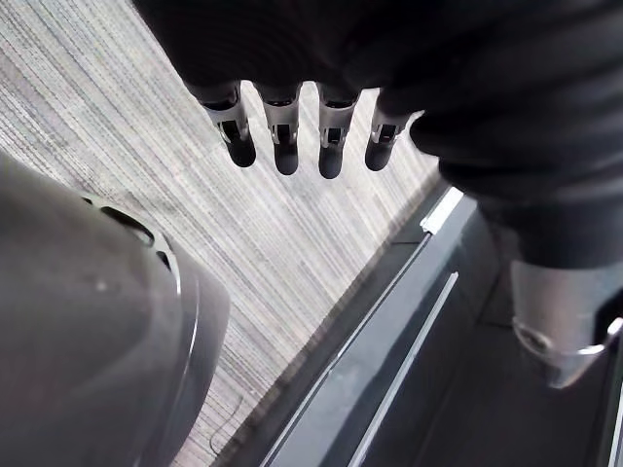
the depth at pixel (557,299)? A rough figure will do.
3 in
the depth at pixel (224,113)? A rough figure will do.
5 in
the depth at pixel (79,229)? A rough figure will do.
6 in
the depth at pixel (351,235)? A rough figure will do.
30 in
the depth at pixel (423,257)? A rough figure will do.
28 in
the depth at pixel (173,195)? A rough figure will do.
21 in
